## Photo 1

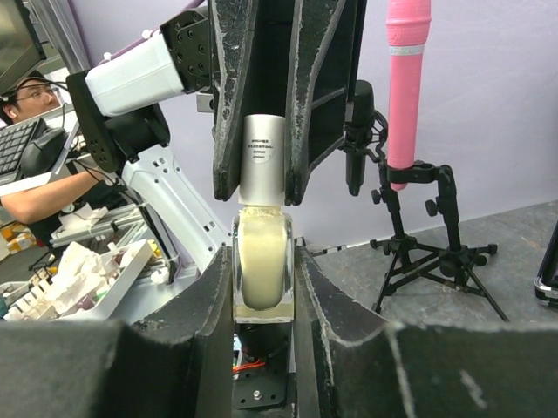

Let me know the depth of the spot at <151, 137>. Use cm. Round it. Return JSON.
{"value_cm": 48}
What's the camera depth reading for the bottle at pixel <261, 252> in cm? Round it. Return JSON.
{"value_cm": 12}
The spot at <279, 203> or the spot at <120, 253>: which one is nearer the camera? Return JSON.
{"value": "spot at <279, 203>"}
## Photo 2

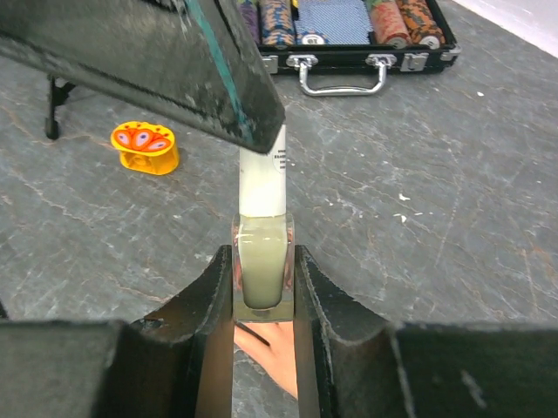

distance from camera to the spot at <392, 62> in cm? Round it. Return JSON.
{"value_cm": 45}
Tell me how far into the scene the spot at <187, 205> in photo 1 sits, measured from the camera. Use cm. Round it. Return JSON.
{"value_cm": 47}
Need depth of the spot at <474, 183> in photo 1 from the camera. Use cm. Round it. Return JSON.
{"value_cm": 74}
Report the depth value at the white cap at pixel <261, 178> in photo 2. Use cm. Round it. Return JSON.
{"value_cm": 12}
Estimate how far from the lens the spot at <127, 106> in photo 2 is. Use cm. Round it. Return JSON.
{"value_cm": 43}
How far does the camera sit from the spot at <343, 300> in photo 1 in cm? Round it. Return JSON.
{"value_cm": 9}
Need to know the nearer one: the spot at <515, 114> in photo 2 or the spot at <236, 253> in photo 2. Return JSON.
{"value": "spot at <236, 253> in photo 2"}
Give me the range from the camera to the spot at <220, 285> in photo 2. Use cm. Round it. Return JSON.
{"value_cm": 10}
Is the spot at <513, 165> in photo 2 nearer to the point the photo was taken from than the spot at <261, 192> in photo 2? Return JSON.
{"value": false}
